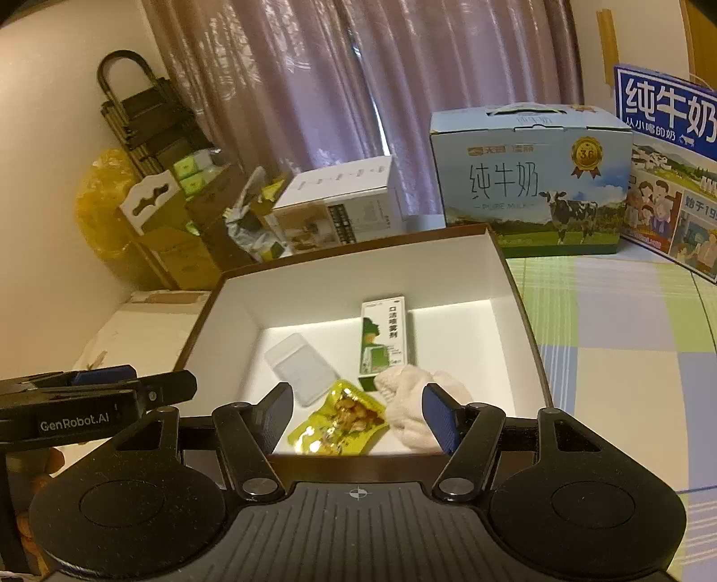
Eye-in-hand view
> Report the depth difference of pixel (374, 93) with respect to pixel (617, 160).
A: 20.2 inches
B: 33.3 inches
C: 55.1 inches
B
> What's the distance from my viewpoint to the checked table @ (628, 358)?
A: 7.7 inches
B: 11.5 inches
C: 5.1 inches
D: 3.4 inches
B
> Is distance camera to pixel (287, 140) smaller than 80 inches?
A: No
B: Yes
B
> Out of pixel (622, 305) and pixel (217, 184), which one is the farther away?
A: pixel (217, 184)
B: pixel (622, 305)
A
> At what distance from the camera does pixel (395, 327) appear?
A: 8.8 inches
B: 15.4 inches
B
> What's the range from the camera to pixel (200, 139)?
A: 62.3 inches
B: 129.1 inches
A
> How distant is pixel (617, 160) from the checked table @ (628, 358)?
A: 9.8 inches
B: 16.0 inches
C: 26.2 inches
D: 42.8 inches
A
